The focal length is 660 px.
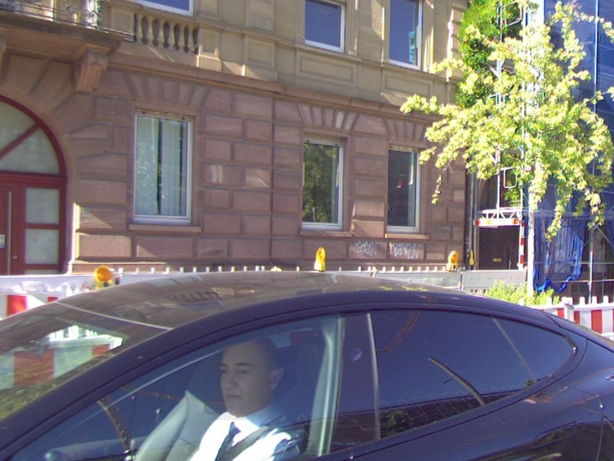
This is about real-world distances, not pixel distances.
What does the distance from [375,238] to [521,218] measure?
325cm

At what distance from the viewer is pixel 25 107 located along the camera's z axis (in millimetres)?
11602

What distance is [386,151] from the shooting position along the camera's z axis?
16.8 metres

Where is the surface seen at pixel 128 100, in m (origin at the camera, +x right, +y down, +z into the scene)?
(-2.92, -2.07, 11.65)

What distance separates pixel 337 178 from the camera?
46.3 ft

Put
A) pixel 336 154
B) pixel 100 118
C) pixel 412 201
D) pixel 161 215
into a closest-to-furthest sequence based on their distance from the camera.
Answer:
pixel 100 118, pixel 161 215, pixel 336 154, pixel 412 201

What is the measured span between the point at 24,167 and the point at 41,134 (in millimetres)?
580

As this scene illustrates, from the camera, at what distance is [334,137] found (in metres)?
14.0

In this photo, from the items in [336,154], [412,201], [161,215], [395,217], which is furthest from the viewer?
[395,217]

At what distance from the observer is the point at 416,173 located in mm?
15366

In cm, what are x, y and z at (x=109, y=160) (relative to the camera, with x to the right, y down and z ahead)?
(-317, -109, 1147)

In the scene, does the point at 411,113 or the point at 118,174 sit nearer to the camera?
the point at 118,174

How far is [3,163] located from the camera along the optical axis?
11.5 meters

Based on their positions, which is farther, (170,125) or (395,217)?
(395,217)

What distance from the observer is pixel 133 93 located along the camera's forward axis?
38.4ft

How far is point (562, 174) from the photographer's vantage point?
36.2 ft

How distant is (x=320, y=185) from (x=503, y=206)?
6718mm

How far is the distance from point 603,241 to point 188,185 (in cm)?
1218

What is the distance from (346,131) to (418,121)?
191cm

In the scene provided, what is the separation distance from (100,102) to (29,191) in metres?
1.84

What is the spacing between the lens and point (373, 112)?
14.2 meters

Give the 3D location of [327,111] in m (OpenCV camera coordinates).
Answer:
(0.45, -2.32, 13.62)

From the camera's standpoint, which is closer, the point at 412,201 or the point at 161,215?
the point at 161,215
